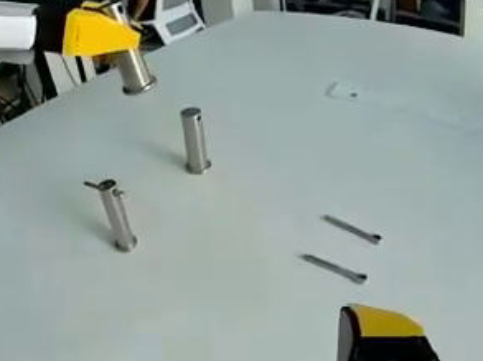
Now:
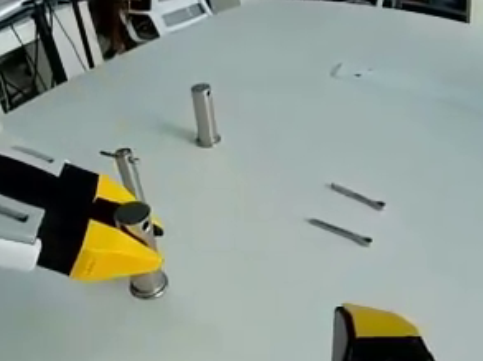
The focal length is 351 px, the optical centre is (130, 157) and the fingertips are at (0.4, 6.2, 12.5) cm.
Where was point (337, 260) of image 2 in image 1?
[330, 298]
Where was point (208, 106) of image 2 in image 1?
[198, 131]
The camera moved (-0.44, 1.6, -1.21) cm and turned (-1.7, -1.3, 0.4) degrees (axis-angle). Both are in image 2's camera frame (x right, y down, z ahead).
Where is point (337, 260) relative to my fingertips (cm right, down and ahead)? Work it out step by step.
In image 1: (330, 298)
Lens distortion: too large to triangulate
Estimated depth ≈ 20.0 cm
Right of the camera ≈ 14.0 cm
Down from the camera ≈ 7.0 cm
Offset = (right, down, depth) - fingertips = (14.0, 7.0, 20.0) - (0.4, 6.2, 12.5) = (13.6, 0.8, 7.5) cm
Would closing now pinch that exact spot? no
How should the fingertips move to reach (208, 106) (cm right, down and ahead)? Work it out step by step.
In image 1: (198, 131)
Lens distortion: too large to triangulate
Estimated depth ≈ 33.5 cm
Right of the camera ≈ 7.7 cm
Down from the camera ≈ -5.0 cm
Offset = (right, down, depth) - fingertips = (7.7, -5.0, 33.5) - (0.4, 6.2, 12.5) = (7.3, -11.2, 21.0) cm
Would closing now pinch that exact spot? no
